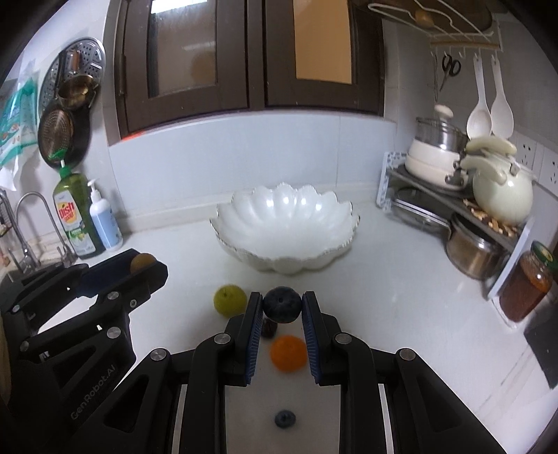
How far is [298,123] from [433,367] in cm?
54.5

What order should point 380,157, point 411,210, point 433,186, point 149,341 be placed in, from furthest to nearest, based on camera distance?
point 380,157
point 411,210
point 433,186
point 149,341

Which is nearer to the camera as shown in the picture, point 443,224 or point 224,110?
point 443,224

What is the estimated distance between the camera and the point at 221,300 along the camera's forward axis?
276 mm

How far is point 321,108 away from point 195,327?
23.03 inches

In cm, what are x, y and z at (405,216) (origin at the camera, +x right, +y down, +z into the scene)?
(35.3, -6.8, 54.0)

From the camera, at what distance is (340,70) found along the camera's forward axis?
45.3 cm

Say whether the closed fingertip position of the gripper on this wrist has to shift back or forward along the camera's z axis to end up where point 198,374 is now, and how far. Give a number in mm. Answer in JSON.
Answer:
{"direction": "back", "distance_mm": 71}

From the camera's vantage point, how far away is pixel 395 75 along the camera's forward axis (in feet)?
1.353

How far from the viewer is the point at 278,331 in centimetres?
27.7

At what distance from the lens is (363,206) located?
0.587m

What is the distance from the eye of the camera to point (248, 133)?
44.9 cm

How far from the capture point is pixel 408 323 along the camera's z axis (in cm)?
26.8

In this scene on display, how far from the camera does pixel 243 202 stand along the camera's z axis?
19.32 inches

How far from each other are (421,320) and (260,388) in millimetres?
257

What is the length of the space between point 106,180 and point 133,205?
0.367 feet

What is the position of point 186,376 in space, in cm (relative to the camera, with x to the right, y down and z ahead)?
(-3.6, 5.2, 6.3)

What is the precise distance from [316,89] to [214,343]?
603 millimetres

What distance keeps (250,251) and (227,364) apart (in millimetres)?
342

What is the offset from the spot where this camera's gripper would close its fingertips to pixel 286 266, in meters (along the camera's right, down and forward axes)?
(0.006, 0.004, 0.192)

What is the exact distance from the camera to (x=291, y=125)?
457mm

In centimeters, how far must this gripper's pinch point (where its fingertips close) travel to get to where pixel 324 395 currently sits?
16.6

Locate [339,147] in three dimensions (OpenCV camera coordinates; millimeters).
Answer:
(149, -239, 510)

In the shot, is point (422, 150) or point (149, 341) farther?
point (422, 150)

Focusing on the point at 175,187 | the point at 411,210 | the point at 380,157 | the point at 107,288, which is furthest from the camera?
the point at 380,157

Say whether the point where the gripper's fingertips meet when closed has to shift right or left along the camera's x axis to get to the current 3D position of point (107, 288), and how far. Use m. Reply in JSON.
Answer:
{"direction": "left", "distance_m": 0.095}
